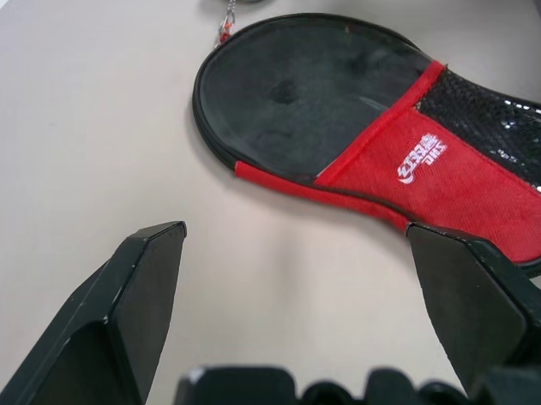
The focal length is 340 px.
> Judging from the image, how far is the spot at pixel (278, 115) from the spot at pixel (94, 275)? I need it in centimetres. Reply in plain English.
They're about 18.6 cm apart.
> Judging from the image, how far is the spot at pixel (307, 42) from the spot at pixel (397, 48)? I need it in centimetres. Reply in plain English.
They're about 6.9 cm apart.
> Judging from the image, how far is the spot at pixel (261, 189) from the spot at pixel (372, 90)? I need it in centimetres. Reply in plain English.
They're about 10.7 cm apart.
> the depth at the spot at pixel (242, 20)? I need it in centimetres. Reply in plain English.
30.9 cm from the camera.
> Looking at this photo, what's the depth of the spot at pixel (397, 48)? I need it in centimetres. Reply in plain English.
Around 25.5 cm.
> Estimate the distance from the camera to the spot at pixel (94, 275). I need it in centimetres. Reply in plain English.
Depth: 6.6 cm.
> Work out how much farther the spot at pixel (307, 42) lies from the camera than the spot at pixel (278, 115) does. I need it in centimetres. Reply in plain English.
It's 3.7 cm deeper.
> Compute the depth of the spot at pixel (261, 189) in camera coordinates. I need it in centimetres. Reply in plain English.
22.0 cm or so.
